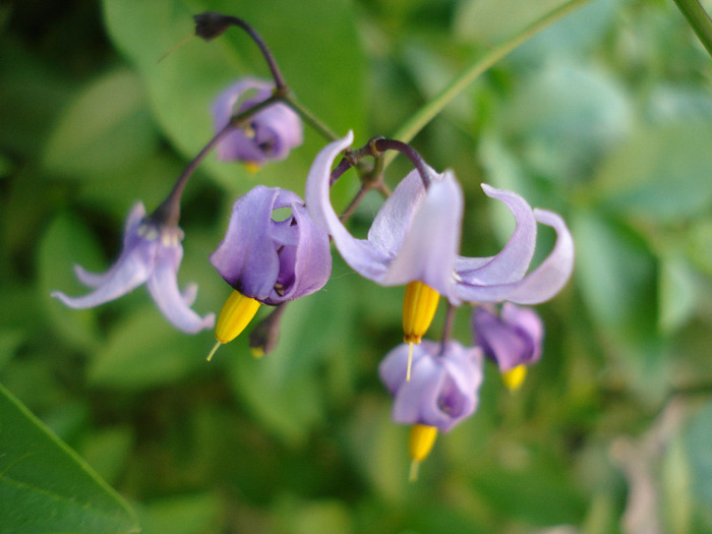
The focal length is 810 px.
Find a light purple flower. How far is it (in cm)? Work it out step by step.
Location: (436, 240)
Endpoints: (306, 201), (569, 275)
Span in pixels = √((569 - 306)² + (275 - 201)²) = 273 px
True span ≈ 1.9 cm
Distance = focal length × true span / span in pixels = 810 × 1.9 / 273 = 5.6 cm
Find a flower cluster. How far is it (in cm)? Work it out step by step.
Location: (382, 257)
Endpoints: (138, 204), (541, 331)
Span in pixels = √((541 - 138)² + (331 - 204)²) = 423 px
True span ≈ 3.3 cm
Distance = focal length × true span / span in pixels = 810 × 3.3 / 423 = 6.3 cm
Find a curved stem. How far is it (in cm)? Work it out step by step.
Location: (177, 190)
Endpoints: (154, 221), (273, 96)
Span in pixels = √((273 - 154)² + (221 - 96)²) = 173 px
True span ≈ 1.6 cm
Distance = focal length × true span / span in pixels = 810 × 1.6 / 173 = 7.5 cm
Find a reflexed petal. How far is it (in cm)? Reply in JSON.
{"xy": [330, 218], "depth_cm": 5.4}
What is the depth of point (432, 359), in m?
0.09
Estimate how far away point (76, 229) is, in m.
0.10
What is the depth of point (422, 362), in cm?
8.5
